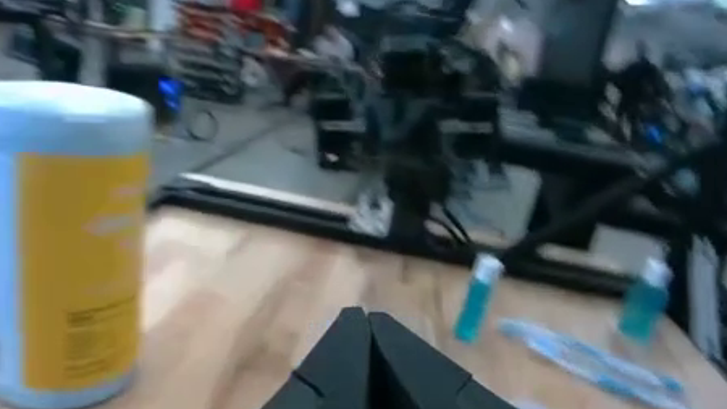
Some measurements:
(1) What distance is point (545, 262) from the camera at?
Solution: The distance between the lens and point (545, 262) is 0.79 meters.
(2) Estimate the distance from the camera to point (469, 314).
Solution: As far as I can tell, point (469, 314) is 0.56 meters from the camera.
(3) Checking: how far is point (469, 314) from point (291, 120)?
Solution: The straight-line distance between point (469, 314) and point (291, 120) is 4.46 meters.
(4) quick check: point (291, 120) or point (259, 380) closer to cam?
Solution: Between point (291, 120) and point (259, 380), the one closer to the camera is point (259, 380).
